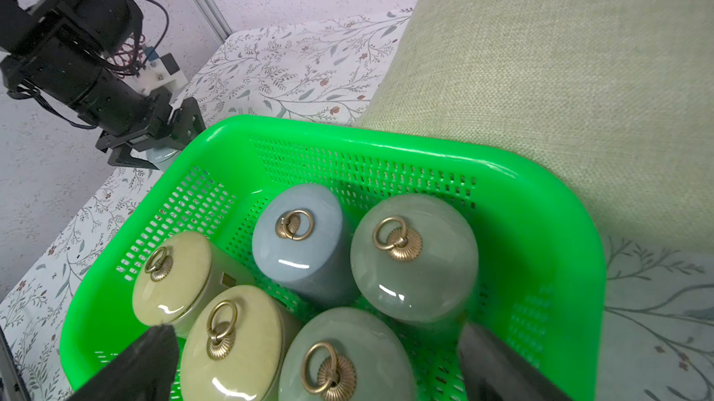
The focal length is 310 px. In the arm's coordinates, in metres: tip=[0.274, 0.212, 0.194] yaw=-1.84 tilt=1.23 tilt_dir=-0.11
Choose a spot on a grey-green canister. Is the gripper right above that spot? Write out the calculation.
Grey-green canister: pixel (347, 382)
Where the gripper would land: (391, 393)
Error right in the image: about -0.020 m
Error up in the image: about 0.005 m
Image right, in the arm's axes = (cos(yaw), sin(yaw)) = (cos(-1.84), sin(-1.84)) = (-0.266, -0.964)
Image up, in the arm's axes = (-sin(yaw), cos(yaw)) = (0.964, -0.266)
Move = error right * image right + error up * image up = -0.020 * (-0.266, -0.964) + 0.005 * (0.964, -0.266) = (0.010, 0.018) m
New position = tip + move = (0.274, 0.212) + (0.010, 0.018) = (0.284, 0.230) m
Length of the move = sqrt(0.010^2 + 0.018^2) = 0.021 m
Lined up (within 0.02 m)? 0.021 >= 0.02, so no
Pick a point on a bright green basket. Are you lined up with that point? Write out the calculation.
Bright green basket: pixel (404, 139)
Where the gripper would land: (391, 393)
Error right in the image: about 0.037 m
Error up in the image: about 0.151 m
Image right, in the arm's axes = (cos(yaw), sin(yaw)) = (cos(-1.84), sin(-1.84)) = (-0.266, -0.964)
Image up, in the arm's axes = (-sin(yaw), cos(yaw)) = (0.964, -0.266)
Move = error right * image right + error up * image up = 0.037 * (-0.266, -0.964) + 0.151 * (0.964, -0.266) = (0.136, -0.076) m
New position = tip + move = (0.274, 0.212) + (0.136, -0.076) = (0.410, 0.136) m
Length of the move = sqrt(0.136^2 + (-0.076)^2) = 0.156 m
Lined up (within 0.02 m)? 0.156 >= 0.02, so no
